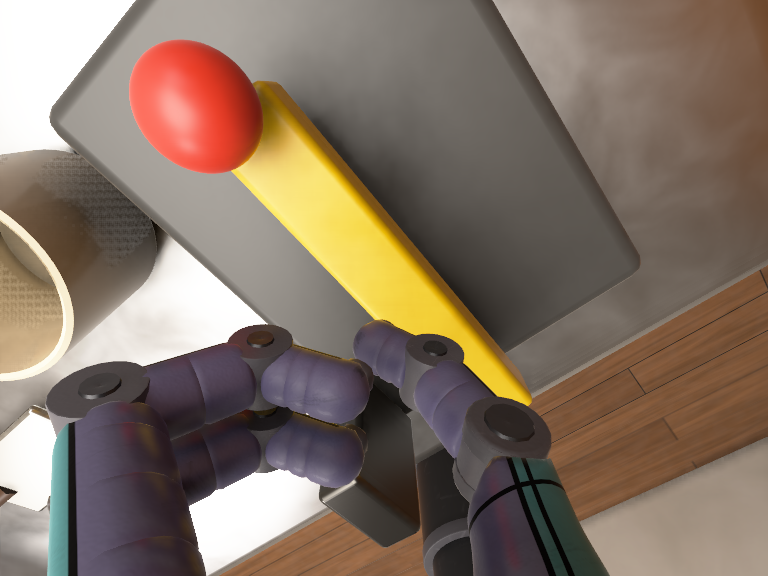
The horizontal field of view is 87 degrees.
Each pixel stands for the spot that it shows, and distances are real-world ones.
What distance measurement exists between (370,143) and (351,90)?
0.019 metres

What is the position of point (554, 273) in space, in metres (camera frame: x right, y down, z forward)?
(0.073, -0.006, 0.172)

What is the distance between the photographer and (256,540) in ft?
1.143

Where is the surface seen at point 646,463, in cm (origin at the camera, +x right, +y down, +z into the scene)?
(98.3, 65.7, 150.9)

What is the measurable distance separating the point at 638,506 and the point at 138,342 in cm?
191.1

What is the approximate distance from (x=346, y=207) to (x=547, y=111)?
0.279ft

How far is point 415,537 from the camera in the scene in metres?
1.698

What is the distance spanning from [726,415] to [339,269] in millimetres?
1817

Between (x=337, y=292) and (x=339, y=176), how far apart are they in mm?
71

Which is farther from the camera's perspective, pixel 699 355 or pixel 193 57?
pixel 699 355

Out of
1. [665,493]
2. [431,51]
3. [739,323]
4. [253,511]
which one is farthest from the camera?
[665,493]

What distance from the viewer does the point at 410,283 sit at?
12.7 cm

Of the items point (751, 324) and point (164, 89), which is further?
point (751, 324)

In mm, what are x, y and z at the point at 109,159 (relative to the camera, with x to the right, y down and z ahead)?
(-102, -48, 150)

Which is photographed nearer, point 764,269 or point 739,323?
point 764,269

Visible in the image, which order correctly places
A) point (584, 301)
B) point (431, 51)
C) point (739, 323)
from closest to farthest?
point (431, 51), point (584, 301), point (739, 323)

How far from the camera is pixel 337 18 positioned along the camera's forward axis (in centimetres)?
13.1

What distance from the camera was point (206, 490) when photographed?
0.065 meters

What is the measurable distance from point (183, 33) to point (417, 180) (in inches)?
3.63

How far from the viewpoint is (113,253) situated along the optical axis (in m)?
0.186

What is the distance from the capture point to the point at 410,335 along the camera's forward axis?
0.287 ft

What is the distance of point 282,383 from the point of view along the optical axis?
0.208 ft

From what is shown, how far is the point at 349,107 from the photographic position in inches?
5.62
